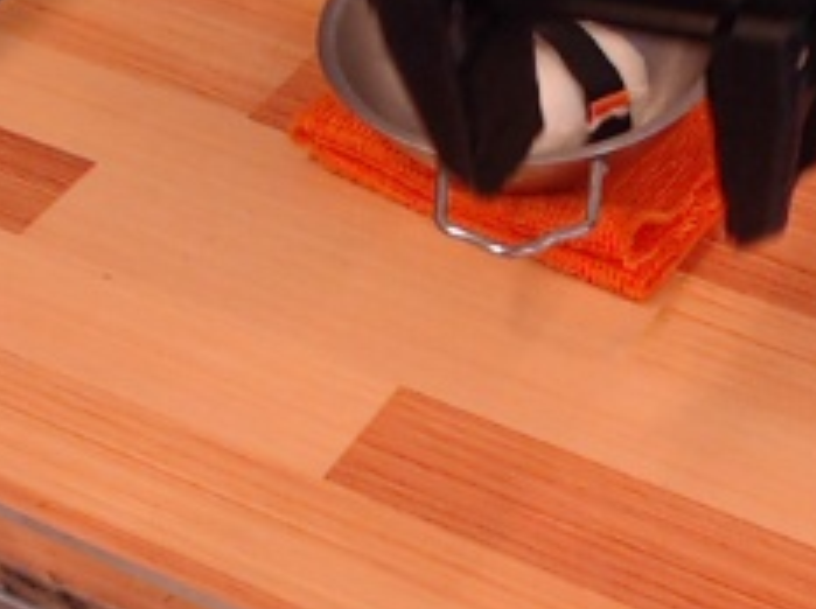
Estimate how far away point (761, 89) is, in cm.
35.1
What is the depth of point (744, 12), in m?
0.346
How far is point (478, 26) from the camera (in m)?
0.381
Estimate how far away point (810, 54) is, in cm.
35.1
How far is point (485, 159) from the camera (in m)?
0.395
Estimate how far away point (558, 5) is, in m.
0.368
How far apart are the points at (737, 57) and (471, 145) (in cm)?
6.3
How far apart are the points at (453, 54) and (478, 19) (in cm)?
1.0
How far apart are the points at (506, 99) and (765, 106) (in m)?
0.065
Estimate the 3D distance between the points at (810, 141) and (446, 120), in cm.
6.6
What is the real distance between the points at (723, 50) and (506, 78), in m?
0.063
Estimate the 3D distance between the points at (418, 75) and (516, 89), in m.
0.028
